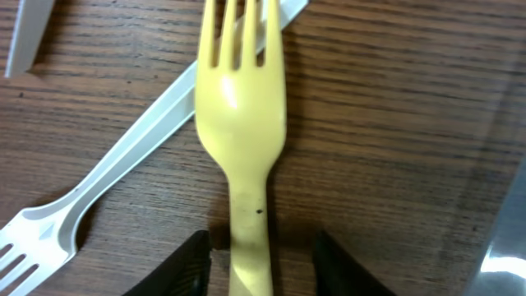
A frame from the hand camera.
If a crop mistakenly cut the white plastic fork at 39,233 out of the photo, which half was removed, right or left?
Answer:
left
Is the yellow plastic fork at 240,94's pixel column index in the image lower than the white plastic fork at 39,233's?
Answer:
no
